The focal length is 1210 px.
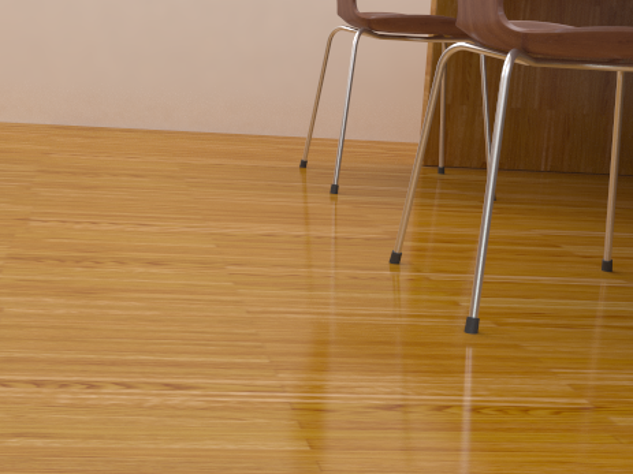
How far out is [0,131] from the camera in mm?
3352

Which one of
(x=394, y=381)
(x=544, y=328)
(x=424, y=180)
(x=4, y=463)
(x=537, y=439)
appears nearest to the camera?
(x=4, y=463)

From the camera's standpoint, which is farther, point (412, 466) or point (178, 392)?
point (178, 392)

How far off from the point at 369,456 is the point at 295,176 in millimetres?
1798

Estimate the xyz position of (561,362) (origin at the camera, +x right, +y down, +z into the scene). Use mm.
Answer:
(290, 149, 1470)

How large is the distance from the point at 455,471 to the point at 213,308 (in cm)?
58

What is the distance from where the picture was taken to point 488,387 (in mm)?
1350

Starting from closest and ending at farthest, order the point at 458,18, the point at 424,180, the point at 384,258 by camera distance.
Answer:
the point at 458,18, the point at 384,258, the point at 424,180

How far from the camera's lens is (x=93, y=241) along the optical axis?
77.4 inches

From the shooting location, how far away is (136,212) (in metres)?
2.25

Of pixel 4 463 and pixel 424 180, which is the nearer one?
pixel 4 463

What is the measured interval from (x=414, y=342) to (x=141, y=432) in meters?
0.48

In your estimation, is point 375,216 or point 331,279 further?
point 375,216

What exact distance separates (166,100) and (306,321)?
2.22 meters

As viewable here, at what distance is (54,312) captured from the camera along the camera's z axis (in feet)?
4.98

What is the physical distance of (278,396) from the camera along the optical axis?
126cm

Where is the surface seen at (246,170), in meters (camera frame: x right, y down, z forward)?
(-0.17, -0.16, 2.93)

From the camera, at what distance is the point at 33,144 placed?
3.13 metres

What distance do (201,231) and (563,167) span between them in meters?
1.50

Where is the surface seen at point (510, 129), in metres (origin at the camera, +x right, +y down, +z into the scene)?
(0.52, -0.29, 3.27)

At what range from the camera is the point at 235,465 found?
1.07 metres

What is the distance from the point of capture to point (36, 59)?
11.7 feet

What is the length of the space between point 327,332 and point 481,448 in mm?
397
